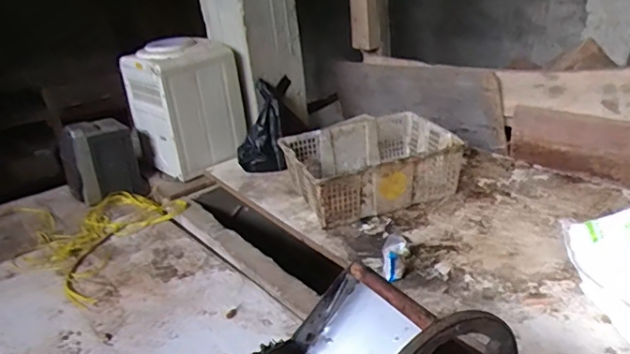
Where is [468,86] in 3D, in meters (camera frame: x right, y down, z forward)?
(0.515, -0.304, 1.783)

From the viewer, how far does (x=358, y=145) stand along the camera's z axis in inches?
68.60

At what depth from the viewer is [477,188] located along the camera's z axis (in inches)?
62.09

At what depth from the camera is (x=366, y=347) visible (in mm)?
707

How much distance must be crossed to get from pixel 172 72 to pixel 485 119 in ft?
3.488

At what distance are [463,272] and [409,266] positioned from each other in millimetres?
124

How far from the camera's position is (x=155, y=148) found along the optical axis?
2.009 metres

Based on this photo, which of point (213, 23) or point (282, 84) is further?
point (213, 23)

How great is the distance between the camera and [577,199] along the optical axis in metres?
1.457

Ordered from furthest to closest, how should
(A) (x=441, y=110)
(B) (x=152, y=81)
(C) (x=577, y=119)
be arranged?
(A) (x=441, y=110), (B) (x=152, y=81), (C) (x=577, y=119)

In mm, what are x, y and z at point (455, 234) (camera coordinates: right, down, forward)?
(360, 148, 1363)

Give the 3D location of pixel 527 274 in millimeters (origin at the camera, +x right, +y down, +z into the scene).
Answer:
(475, 219, 1187)

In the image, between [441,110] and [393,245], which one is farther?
[441,110]

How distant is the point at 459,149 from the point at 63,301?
3.694ft

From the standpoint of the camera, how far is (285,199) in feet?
5.458

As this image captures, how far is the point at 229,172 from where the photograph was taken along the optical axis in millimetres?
1829

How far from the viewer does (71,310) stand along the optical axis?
4.199ft

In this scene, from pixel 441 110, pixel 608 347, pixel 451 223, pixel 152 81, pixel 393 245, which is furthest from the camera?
pixel 441 110

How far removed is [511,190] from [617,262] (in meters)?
0.542

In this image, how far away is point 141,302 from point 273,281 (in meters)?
0.325

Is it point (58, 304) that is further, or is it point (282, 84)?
point (282, 84)

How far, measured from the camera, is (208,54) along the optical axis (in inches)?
72.37

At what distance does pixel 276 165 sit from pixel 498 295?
902 millimetres
